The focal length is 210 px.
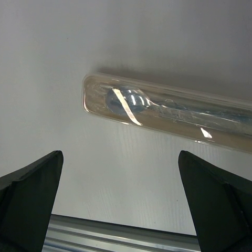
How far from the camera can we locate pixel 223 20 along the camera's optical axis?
188 millimetres

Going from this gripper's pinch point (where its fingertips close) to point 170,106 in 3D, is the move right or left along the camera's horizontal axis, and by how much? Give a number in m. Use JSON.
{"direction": "right", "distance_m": 0.052}

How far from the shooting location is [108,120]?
0.879 ft

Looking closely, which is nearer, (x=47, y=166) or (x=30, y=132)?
(x=47, y=166)

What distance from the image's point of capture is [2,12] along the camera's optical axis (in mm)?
265

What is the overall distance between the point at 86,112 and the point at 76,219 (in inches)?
8.31

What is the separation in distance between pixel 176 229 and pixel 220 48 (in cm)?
24.3

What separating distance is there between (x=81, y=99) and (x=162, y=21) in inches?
5.26

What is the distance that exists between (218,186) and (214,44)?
156 mm

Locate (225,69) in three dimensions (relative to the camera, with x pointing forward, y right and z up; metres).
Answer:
(0.201, 0.097, 0.055)

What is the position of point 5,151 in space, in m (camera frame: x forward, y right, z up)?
(0.365, -0.217, -0.046)

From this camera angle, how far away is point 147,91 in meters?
0.220

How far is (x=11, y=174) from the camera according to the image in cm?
9.7

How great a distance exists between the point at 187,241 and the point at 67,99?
0.862 ft

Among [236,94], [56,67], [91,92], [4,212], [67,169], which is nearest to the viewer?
[4,212]

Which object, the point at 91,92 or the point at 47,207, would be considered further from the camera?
the point at 91,92

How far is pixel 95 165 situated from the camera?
302 millimetres

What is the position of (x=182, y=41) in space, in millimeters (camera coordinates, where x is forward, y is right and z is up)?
(206, 56, 84)

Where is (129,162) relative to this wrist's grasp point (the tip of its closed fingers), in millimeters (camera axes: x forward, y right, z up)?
(130, 10, -29)

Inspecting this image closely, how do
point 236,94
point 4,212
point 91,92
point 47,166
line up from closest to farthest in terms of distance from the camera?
point 4,212 < point 47,166 < point 236,94 < point 91,92

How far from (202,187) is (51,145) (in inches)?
10.38

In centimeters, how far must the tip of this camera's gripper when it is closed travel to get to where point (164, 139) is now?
11.4

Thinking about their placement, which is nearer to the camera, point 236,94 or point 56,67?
point 236,94

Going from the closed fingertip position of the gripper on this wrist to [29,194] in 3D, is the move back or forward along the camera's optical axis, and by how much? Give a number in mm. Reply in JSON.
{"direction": "back", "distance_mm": 54}

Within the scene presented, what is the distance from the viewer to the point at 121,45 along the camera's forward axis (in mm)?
228

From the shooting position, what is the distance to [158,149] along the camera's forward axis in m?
0.257

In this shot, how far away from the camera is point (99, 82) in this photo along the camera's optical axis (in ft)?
0.764
